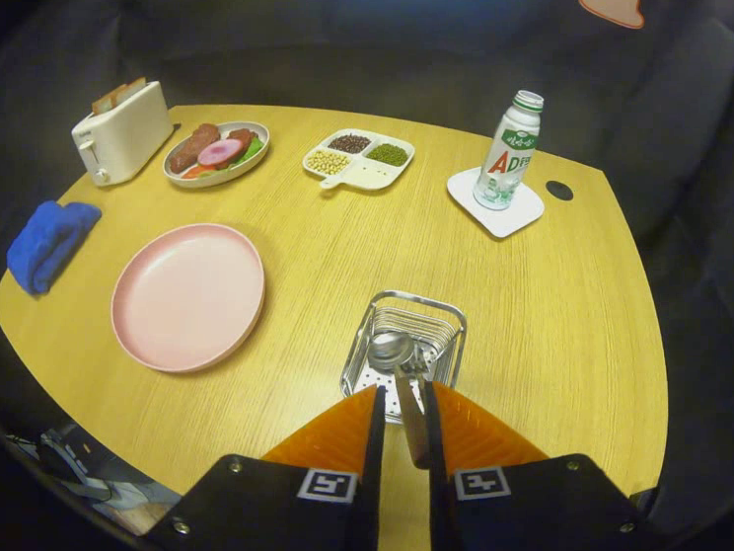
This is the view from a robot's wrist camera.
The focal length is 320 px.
Prompt: How far is the spot at pixel x=608, y=249 from me, looking through this camera?
A. 28.8 in
B. 16.6 in
Response: B. 16.6 in

Prompt: Give me the depth of the pink plate at x=186, y=295.
A. 25.9 in
B. 14.1 in
Response: B. 14.1 in

Prompt: Estimate how far from the lens the spot at pixel x=243, y=158 is.
A. 14.1 in
B. 41.4 in
C. 20.2 in
D. 28.9 in
Response: C. 20.2 in

Prompt: How far does the spot at pixel x=445, y=272 lie from the point of view of this shot?
A. 23.1 in
B. 34.5 in
C. 15.5 in
D. 51.6 in
Response: C. 15.5 in

Prompt: Which lies at the greater depth: the spot at pixel x=337, y=302 or the spot at pixel x=510, y=378?
A. the spot at pixel x=510, y=378
B. the spot at pixel x=337, y=302
Response: B. the spot at pixel x=337, y=302

